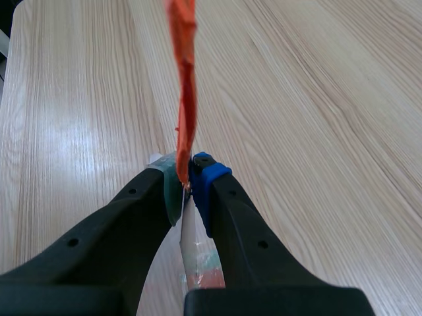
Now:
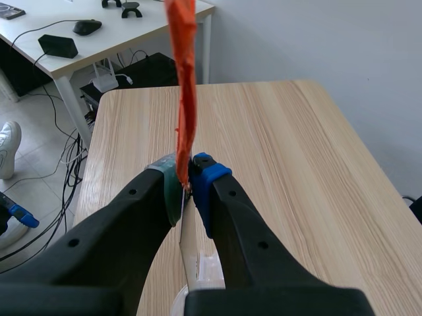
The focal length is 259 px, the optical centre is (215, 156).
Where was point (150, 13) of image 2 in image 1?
out of view
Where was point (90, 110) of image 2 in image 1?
hidden
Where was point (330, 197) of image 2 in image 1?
[367, 45]
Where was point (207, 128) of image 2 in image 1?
[163, 6]
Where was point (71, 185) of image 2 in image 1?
hidden
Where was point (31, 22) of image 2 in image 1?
out of view
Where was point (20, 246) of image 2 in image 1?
hidden
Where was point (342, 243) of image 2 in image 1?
[403, 105]
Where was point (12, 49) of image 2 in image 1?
out of view
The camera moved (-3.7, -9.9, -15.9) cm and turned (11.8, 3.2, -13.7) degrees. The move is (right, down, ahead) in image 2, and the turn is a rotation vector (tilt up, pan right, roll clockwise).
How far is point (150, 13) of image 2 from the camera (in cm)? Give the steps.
In image 1: out of view, so can't triangulate
Depth by eye ≈ 102.5 cm
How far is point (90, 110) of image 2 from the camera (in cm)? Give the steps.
In image 1: hidden, so can't triangulate
Depth by eye ≈ 118.5 cm
